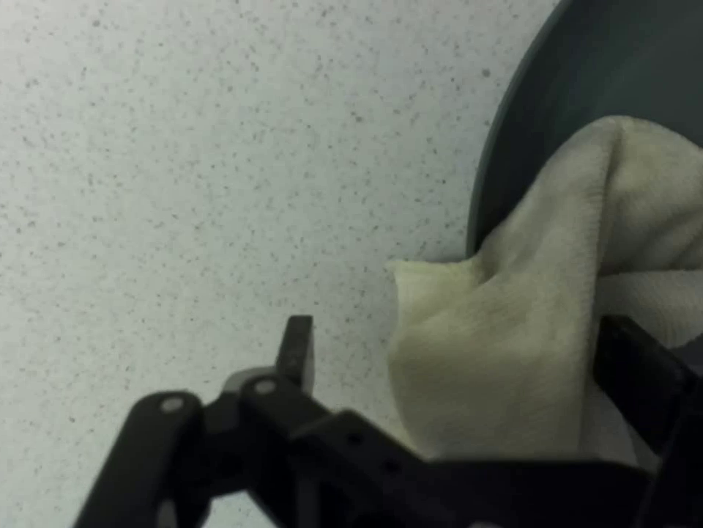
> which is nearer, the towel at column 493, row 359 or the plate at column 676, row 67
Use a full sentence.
Comparing the towel at column 493, row 359 and the plate at column 676, row 67, the smaller distance from the camera belongs to the towel.
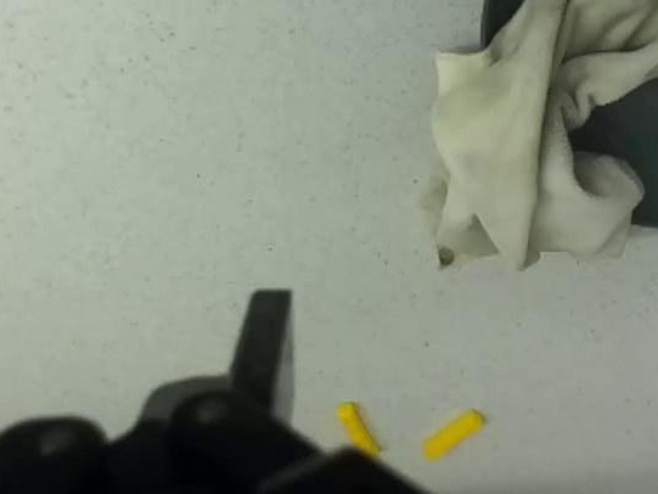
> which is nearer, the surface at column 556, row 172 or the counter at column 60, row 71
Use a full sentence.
Comparing the surface at column 556, row 172 and the counter at column 60, row 71, the smaller distance from the camera belongs to the surface at column 556, row 172.
